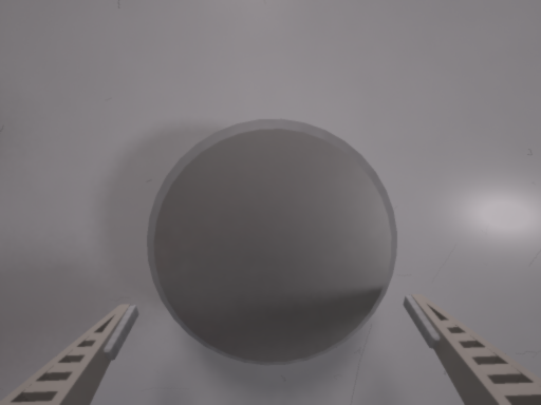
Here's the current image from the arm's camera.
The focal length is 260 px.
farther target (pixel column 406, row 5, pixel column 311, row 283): pixel column 406, row 5
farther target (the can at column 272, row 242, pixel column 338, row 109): pixel column 338, row 109
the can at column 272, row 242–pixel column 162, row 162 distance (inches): 2.6
